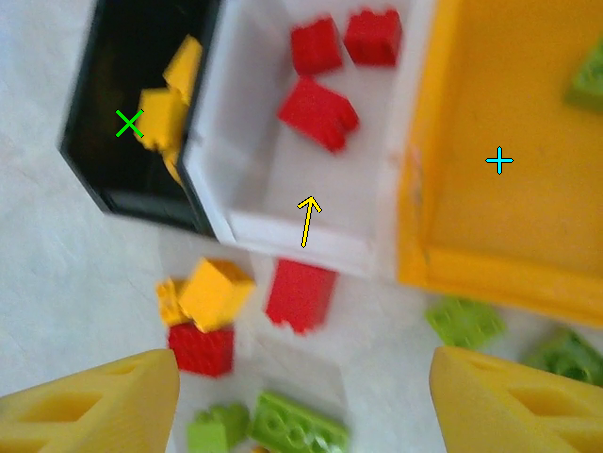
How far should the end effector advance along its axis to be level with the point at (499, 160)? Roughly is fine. 14 centimeters
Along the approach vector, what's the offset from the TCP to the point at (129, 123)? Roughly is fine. 24 centimeters
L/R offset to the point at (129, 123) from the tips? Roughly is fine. 14 centimeters to the left
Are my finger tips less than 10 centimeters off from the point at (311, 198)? No
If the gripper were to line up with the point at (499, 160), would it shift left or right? Right
